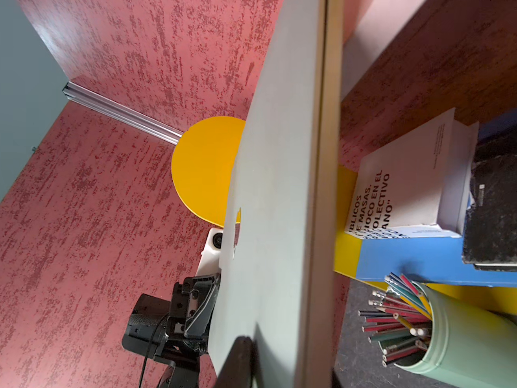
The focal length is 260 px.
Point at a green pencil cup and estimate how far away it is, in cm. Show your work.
Position in the image: (478, 355)
Edge pixels: (458, 387), (486, 311)
Span in pixels = √((486 - 458)² + (387 - 311)²) = 81 px
Physical span ≈ 9.8 cm
Depth = focal length × physical span / span in pixels = 260 × 9.8 / 81 = 31.5 cm
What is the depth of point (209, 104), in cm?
62.6
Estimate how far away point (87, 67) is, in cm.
64.7
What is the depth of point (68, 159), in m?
0.722
